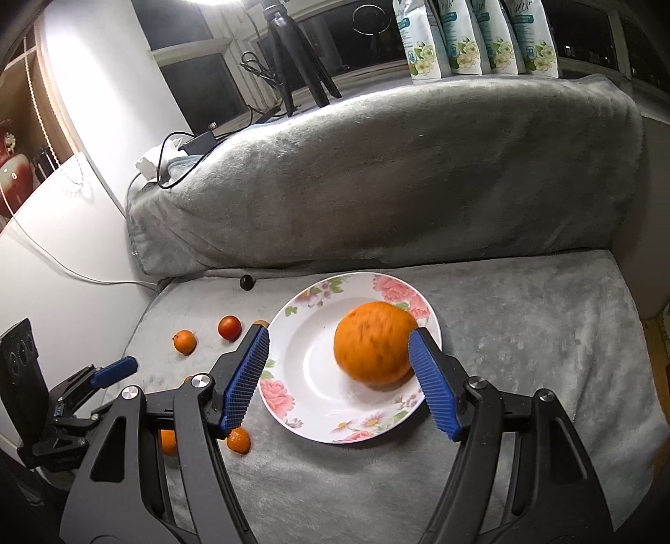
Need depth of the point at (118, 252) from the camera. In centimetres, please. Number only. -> 41.8
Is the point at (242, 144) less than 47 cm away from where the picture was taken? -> yes
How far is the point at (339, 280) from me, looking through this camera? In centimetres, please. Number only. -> 29.1
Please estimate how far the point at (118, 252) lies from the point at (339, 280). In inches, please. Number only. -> 19.8
